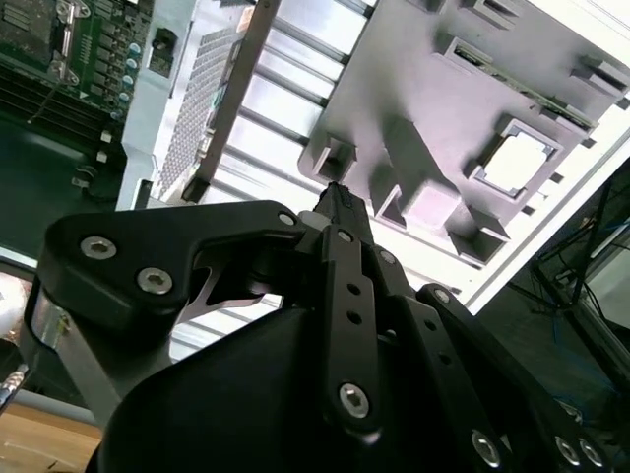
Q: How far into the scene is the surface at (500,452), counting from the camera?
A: 67 millimetres
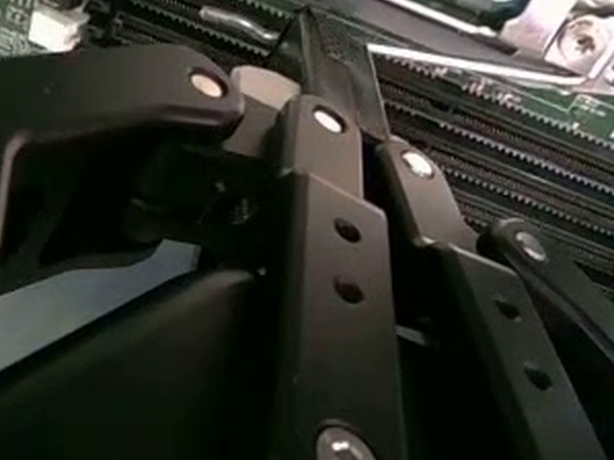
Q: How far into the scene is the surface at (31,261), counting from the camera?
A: 101 millimetres
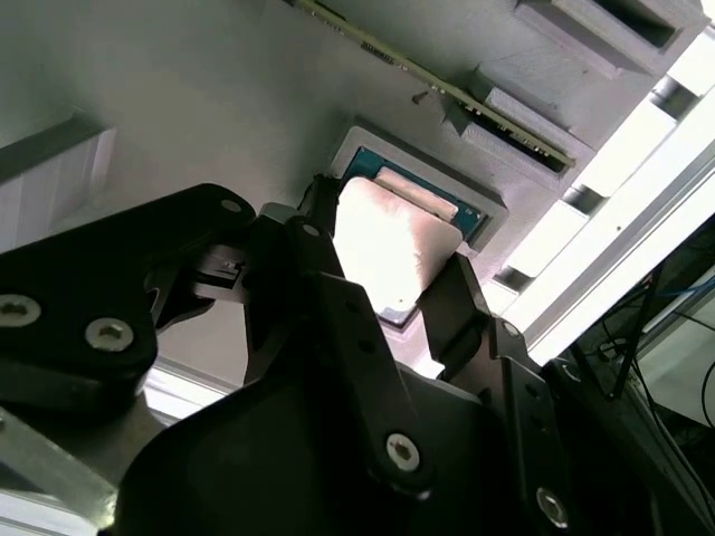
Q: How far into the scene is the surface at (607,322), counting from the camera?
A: 1113 millimetres
